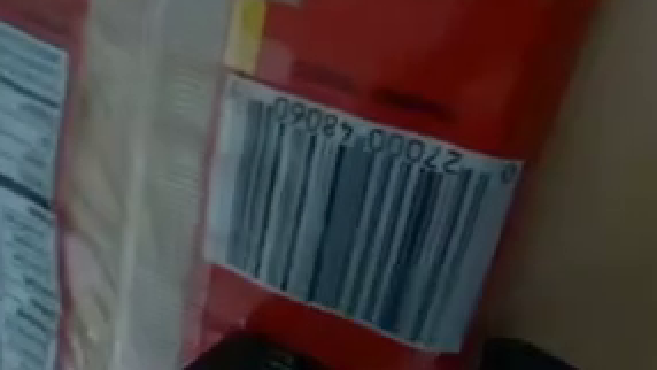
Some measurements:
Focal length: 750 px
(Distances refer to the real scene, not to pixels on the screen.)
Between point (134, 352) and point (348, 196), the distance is 5cm.
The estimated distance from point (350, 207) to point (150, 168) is 3cm.
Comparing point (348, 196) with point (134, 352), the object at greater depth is point (134, 352).
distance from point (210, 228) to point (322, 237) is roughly 2cm
